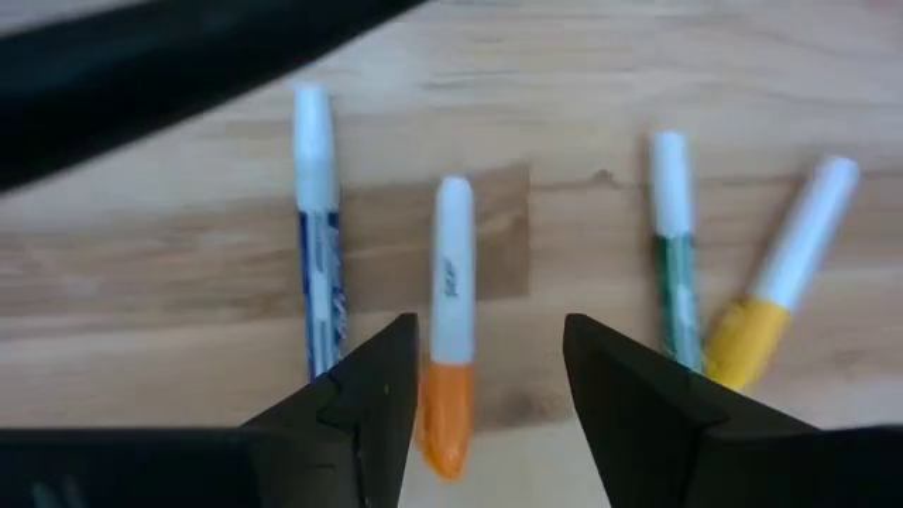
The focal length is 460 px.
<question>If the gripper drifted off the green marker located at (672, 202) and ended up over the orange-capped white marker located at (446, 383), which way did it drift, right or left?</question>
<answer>left</answer>
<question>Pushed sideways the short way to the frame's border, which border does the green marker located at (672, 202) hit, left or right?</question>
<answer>right</answer>
